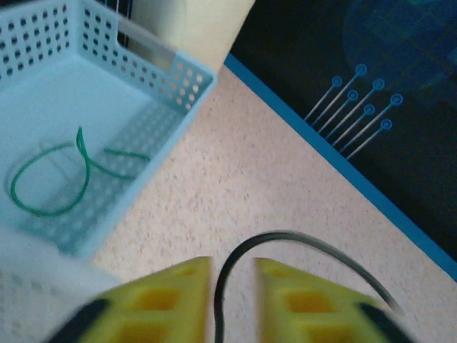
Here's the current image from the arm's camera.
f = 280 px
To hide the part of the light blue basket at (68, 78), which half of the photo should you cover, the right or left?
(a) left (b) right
(a) left
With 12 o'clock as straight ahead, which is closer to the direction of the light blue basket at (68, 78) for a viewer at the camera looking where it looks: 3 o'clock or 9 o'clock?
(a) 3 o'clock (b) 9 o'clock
(b) 9 o'clock
